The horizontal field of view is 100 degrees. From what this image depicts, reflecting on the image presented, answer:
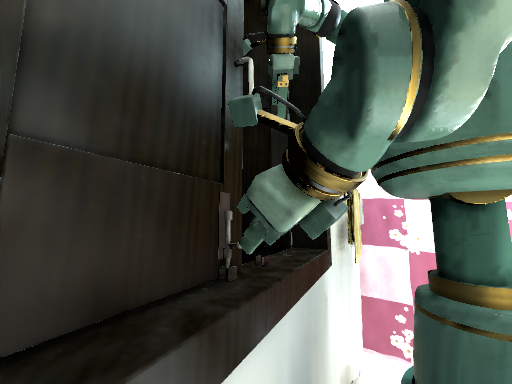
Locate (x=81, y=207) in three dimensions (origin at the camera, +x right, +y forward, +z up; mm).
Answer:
(-149, 185, -13)

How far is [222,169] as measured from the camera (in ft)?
1.209

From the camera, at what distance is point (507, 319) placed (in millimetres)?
297

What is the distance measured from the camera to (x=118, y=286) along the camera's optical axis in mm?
208

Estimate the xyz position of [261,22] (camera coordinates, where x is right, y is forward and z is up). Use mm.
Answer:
(21, 839, 656)

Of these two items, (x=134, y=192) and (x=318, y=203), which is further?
(x=134, y=192)

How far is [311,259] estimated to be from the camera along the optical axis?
513 millimetres

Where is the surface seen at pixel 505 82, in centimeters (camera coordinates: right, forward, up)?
(29.8, 25.9, 13.1)

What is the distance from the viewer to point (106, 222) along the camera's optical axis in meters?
0.202

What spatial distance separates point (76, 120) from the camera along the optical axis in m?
0.193

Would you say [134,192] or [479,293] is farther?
[479,293]

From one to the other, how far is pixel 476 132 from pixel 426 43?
0.894ft

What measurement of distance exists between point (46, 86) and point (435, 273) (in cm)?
60.2

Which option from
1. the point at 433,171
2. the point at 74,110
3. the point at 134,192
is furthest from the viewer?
the point at 433,171

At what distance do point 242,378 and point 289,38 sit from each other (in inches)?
23.58

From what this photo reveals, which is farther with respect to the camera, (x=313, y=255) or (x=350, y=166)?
(x=313, y=255)

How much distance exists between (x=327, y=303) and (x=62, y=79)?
0.805 meters

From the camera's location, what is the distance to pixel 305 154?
0.155 metres

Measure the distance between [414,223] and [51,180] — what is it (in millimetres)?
1745

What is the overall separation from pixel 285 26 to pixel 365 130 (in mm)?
458

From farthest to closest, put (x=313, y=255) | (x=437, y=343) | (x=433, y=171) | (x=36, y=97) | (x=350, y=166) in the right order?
1. (x=313, y=255)
2. (x=437, y=343)
3. (x=433, y=171)
4. (x=36, y=97)
5. (x=350, y=166)

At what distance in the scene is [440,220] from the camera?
0.388m

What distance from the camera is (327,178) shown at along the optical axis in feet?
0.507
